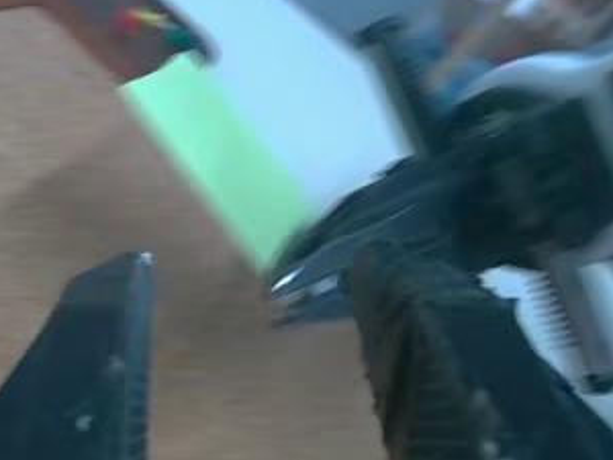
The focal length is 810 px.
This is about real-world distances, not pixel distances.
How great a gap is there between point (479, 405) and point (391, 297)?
0.02 metres

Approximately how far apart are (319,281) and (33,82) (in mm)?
164

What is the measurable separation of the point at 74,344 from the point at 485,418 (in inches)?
1.39

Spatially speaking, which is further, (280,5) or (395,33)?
(280,5)

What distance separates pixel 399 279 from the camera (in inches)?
3.47

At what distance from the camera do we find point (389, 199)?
20.4cm

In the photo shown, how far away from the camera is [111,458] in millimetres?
60

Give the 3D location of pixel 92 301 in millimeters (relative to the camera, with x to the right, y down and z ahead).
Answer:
(-21, 7, 78)

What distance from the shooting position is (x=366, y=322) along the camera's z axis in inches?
3.71

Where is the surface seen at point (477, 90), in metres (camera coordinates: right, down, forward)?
(0.048, -0.040, 0.237)

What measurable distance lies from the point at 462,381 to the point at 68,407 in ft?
0.11

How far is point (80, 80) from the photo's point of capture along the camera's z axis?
1.059ft

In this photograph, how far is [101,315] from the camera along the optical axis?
0.07 m

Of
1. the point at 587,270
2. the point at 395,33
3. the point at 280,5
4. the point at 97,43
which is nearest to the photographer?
the point at 587,270

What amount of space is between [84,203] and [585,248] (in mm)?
154

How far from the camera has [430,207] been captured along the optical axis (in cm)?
21.3

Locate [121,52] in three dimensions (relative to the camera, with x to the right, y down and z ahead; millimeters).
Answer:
(-87, -84, 370)

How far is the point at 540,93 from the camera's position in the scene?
223 millimetres

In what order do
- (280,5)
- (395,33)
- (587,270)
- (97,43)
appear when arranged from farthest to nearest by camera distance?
1. (280,5)
2. (97,43)
3. (395,33)
4. (587,270)

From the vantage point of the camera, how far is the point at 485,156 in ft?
0.74

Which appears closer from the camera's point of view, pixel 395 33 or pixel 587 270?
pixel 587 270

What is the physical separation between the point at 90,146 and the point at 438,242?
0.14 metres
